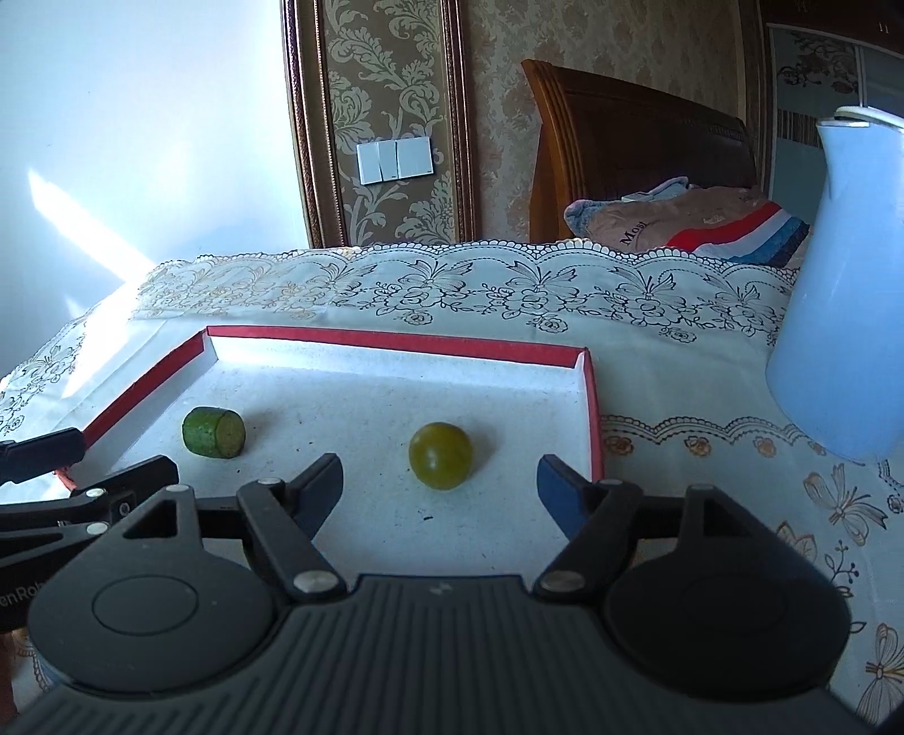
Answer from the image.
Prompt: Would pushing the green cucumber-like chunk at <213, 433> toward the round yellow-green fruit at <441, 455> send it rightward in this image?
Options: yes | no
Response: yes

Prompt: One person says the green cucumber-like chunk at <213, 433> is left of the round yellow-green fruit at <441, 455> in the camera view; another says right. Which word did the correct person use: left or right?
Options: right | left
Response: left

Prompt: To push the wooden bed headboard at <639, 153> off the nearer of the photo's left and right edges, which side of it do I poke, left or right?
Options: right | left
Response: left

Prompt: If the camera wanted to lean toward the wooden bed headboard at <639, 153>, which way would it lean, right or left?
Options: left | right
Response: right

